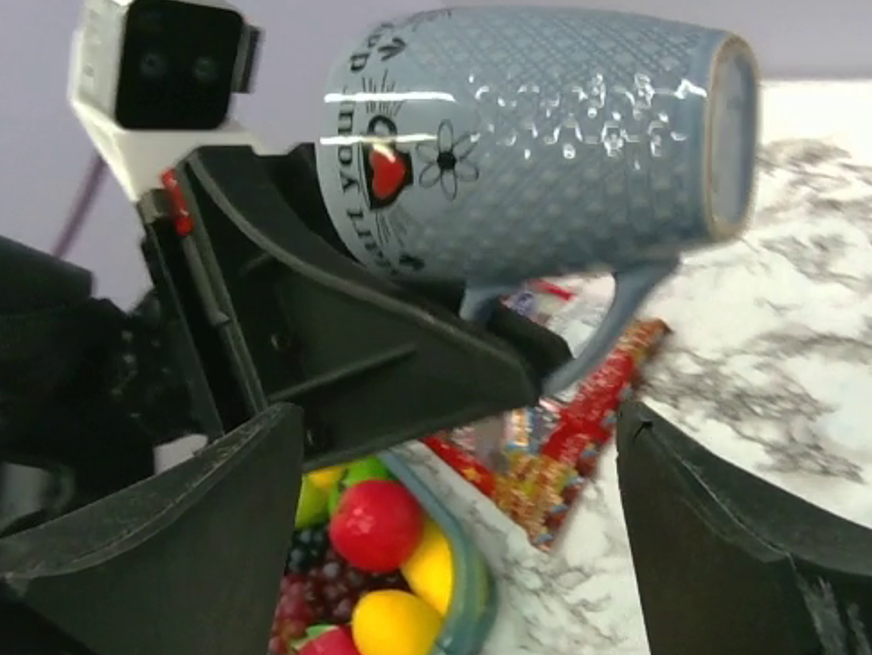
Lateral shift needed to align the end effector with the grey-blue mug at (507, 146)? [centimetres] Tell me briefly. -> About 1.1 centimeters to the right, I think.
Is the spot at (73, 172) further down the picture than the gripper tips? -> No.
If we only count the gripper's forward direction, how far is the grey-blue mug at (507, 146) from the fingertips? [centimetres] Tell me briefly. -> About 4.3 centimeters.
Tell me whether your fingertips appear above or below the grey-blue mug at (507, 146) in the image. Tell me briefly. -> The fingertips appear below the grey-blue mug at (507, 146) in the image.
